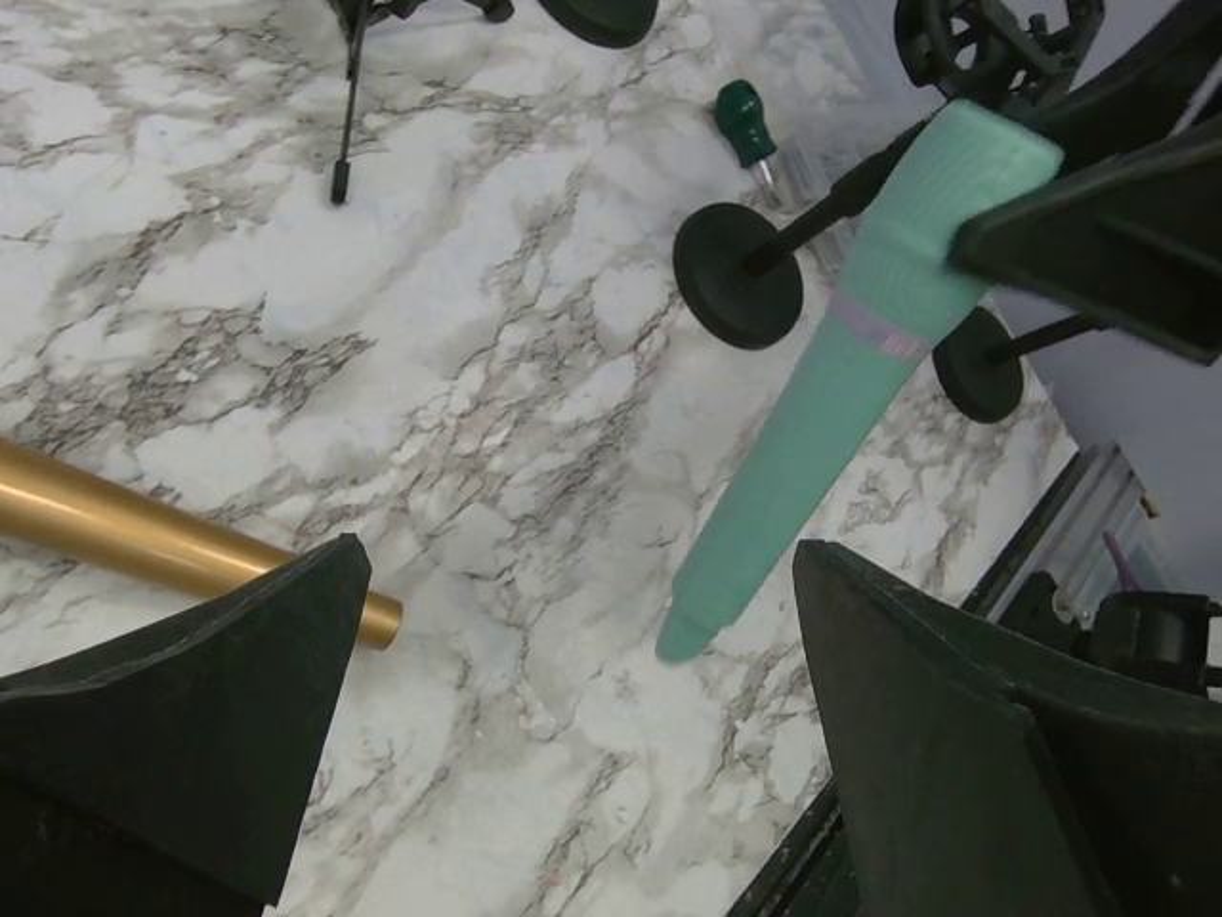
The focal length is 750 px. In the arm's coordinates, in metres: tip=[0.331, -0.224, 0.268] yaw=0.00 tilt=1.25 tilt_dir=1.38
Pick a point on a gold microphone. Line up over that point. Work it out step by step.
Gold microphone: pixel (58, 507)
Spot straight below the gripper: (345, 655)
Gap right in the picture ~ -0.119 m
Gap up in the picture ~ 0.048 m
Picture right, in the arm's axes = (cos(yaw), sin(yaw)) = (cos(0.00), sin(0.00)) = (1.000, 0.000)
Picture up, in the arm's axes = (-sin(yaw), cos(yaw)) = (0.000, 1.000)
Move = gap right * picture right + gap up * picture up = -0.119 * (1.000, 0.000) + 0.048 * (0.000, 1.000) = (-0.119, 0.048) m
New position = tip + move = (0.331, -0.224) + (-0.119, 0.048) = (0.212, -0.176) m
Distance to move = sqrt((-0.119)**2 + 0.048**2) = 0.128 m
Lined up already (within 0.02 m)? 0.128 >= 0.02, so no
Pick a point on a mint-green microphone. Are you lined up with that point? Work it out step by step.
Mint-green microphone: pixel (898, 300)
Spot straight below the gripper: (345, 655)
Gap right in the picture ~ 0.102 m
Gap up in the picture ~ 0.088 m
Picture right, in the arm's axes = (cos(yaw), sin(yaw)) = (cos(0.00), sin(0.00)) = (1.000, 0.000)
Picture up, in the arm's axes = (-sin(yaw), cos(yaw)) = (0.000, 1.000)
Move = gap right * picture right + gap up * picture up = 0.102 * (1.000, 0.000) + 0.088 * (0.000, 1.000) = (0.102, 0.088) m
New position = tip + move = (0.331, -0.224) + (0.102, 0.088) = (0.433, -0.136) m
Distance to move = sqrt(0.102**2 + 0.088**2) = 0.135 m
Lined up (within 0.02 m)? 0.135 >= 0.02, so no
